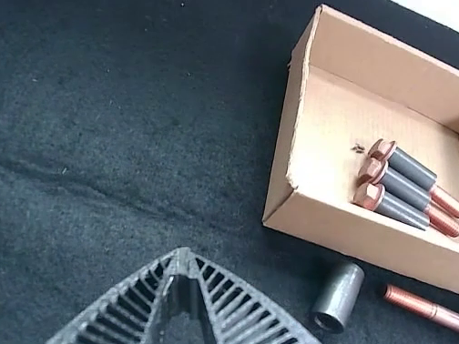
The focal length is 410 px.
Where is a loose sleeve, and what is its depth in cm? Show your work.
Pixel: (339, 296)
Edges: (324, 328), (351, 262)
Apparent span = sqrt((351 - 324)^2 + (328 - 262)^2) = 71 px
Real span: about 3.7 cm
Distance from the camera = focal length * real span / apparent span = 410 * 3.7 / 71 = 21.4 cm
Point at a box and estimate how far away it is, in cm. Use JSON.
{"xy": [369, 233], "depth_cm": 20.6}
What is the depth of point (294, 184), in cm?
18.9
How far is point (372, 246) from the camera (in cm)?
21.7
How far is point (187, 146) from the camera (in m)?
0.232
